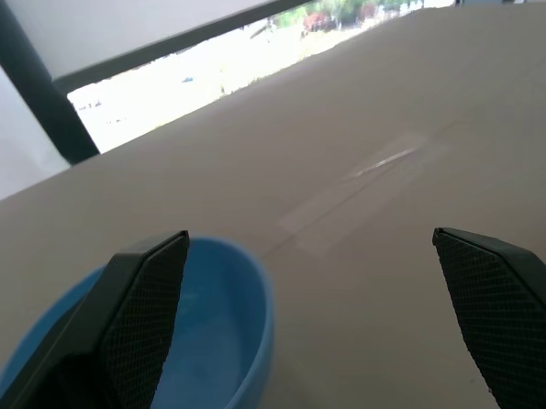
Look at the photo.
Could you estimate how far the spot at [525, 361] is from the camera? A rough figure will do. Use a full sentence.
In camera coordinates, the spot at [525, 361] has a depth of 66 millimeters.
Distance from camera to the spot at [512, 399]: does it exceed 39 millimeters?
yes
The spot at [429, 188] is how far from the camera? A rough figure will do. Use a full sentence.
The camera is separated from the spot at [429, 188] by 296 millimeters.
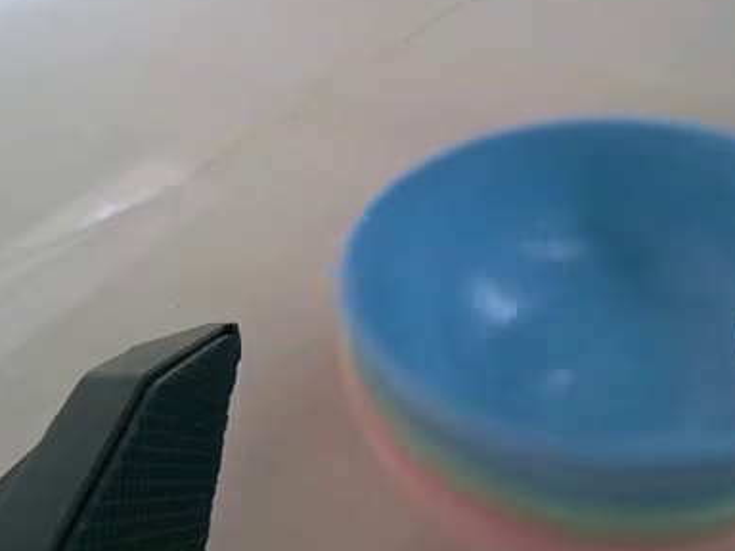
Could you estimate how far the spot at [188, 419] is from the camera? A rough figure will do. Use a full sentence.
In camera coordinates, the spot at [188, 419] has a depth of 85 millimeters.
Distance from camera to the spot at [211, 245]: does it exceed 700 millimeters?
no
The spot at [387, 64] is how far from the camera? A rough figure will do. Use a full sentence.
The camera is separated from the spot at [387, 64] by 490 millimeters.
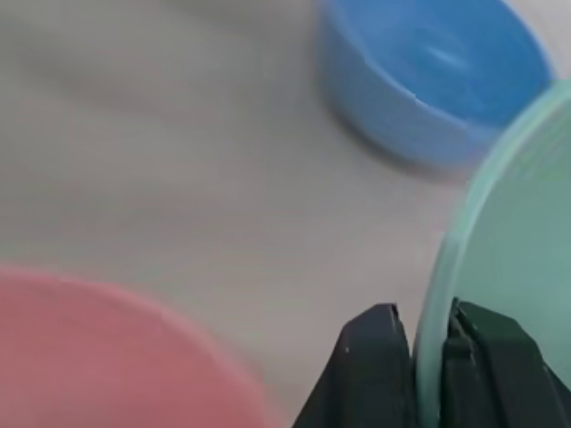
Could you estimate how far the spot at [397, 126] is from the camera? A rough figure will do. Use a full sentence.
In camera coordinates, the spot at [397, 126] has a depth of 279 millimeters.
Distance from camera to the spot at [435, 397]: does it exceed 100 millimeters?
no
The spot at [517, 51] is how far from the camera? A rough figure will do. Use a full sentence.
The camera is separated from the spot at [517, 51] by 342 millimeters.
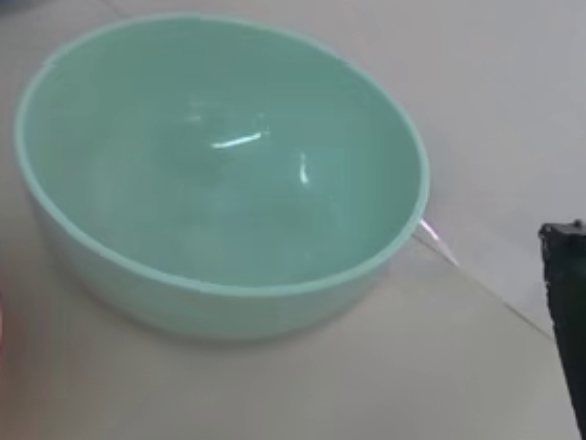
Could you estimate how far the spot at [443, 249] is from the camera? A rough figure will do. Use a full sentence.
In camera coordinates, the spot at [443, 249] has a depth of 327 millimeters.
Distance from camera to the spot at [111, 284]: does it exceed 100 millimeters?
yes
The spot at [430, 88] is how far from the camera? A rough figure will do. Use a full sentence.
The camera is separated from the spot at [430, 88] by 401 millimeters.
